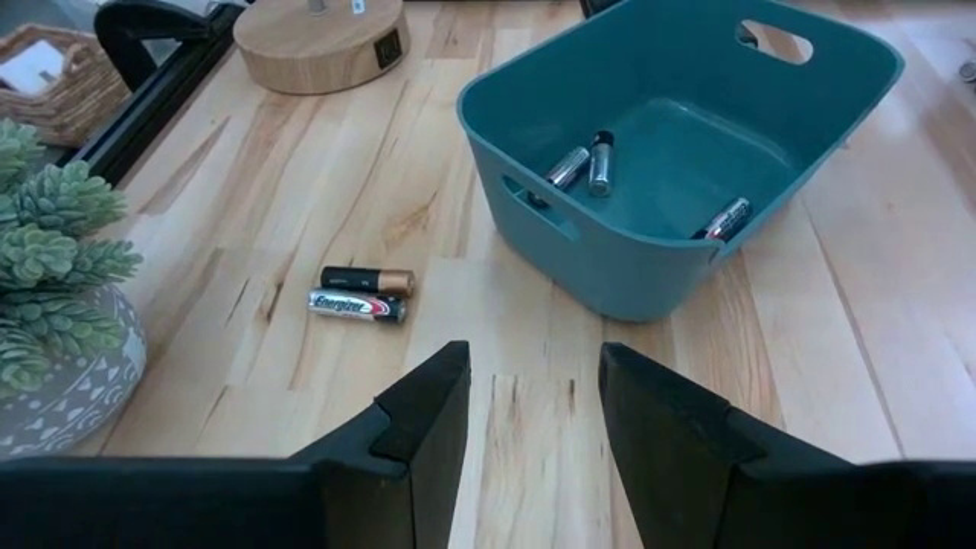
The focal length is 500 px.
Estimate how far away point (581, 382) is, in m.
0.23
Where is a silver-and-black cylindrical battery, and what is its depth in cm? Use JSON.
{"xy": [330, 302], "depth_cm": 25.2}
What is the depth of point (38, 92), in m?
1.59
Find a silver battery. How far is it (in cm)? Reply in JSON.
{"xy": [601, 153], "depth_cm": 30.5}
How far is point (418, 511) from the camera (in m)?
0.06
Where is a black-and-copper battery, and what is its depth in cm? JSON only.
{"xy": [726, 223], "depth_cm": 26.6}
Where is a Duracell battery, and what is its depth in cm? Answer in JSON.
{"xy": [374, 281], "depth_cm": 25.7}
